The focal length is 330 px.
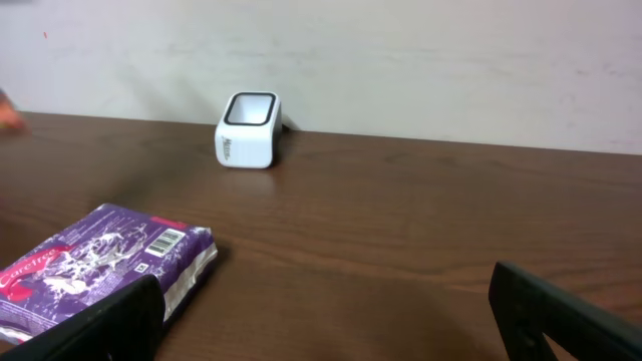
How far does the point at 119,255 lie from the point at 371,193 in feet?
0.978

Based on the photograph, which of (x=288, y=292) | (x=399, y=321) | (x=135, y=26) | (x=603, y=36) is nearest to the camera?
(x=399, y=321)

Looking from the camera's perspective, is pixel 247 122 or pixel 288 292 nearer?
pixel 288 292

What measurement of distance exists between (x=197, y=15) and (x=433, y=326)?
58.1 cm

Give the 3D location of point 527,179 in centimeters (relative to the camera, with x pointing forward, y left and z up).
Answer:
(46.6, -30.1, -0.1)

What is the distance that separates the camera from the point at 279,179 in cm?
47.3

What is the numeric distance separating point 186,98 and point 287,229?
0.404 m

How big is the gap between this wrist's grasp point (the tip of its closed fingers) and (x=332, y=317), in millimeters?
200

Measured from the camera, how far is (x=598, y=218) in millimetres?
388

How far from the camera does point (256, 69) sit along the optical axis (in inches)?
22.89

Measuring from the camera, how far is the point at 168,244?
0.893ft

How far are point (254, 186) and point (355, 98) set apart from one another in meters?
0.245

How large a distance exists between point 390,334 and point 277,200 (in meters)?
0.224

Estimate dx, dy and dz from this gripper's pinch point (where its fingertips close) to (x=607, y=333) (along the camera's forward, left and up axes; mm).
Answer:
(-37, -52, 7)

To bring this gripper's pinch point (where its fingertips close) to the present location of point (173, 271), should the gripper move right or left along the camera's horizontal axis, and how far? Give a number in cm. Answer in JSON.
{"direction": "left", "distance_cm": 11.6}

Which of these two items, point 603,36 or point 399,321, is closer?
point 399,321

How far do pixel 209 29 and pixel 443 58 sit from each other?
398mm

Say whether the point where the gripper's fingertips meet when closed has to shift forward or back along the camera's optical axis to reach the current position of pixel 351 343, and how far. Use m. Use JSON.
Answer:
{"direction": "forward", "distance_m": 0.162}

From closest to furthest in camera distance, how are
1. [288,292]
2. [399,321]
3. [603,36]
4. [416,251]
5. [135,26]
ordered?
[399,321] < [288,292] < [416,251] < [603,36] < [135,26]

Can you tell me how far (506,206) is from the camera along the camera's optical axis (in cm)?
41.1

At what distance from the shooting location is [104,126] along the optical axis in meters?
0.654

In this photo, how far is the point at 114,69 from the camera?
63.6cm

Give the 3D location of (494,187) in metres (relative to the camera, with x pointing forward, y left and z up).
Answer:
(0.451, -0.245, -0.011)

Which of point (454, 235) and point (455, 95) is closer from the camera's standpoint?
point (454, 235)

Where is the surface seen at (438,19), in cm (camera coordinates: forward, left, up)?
(49.0, -18.3, 24.2)

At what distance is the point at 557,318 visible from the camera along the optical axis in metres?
0.068

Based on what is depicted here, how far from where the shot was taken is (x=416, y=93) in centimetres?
55.0
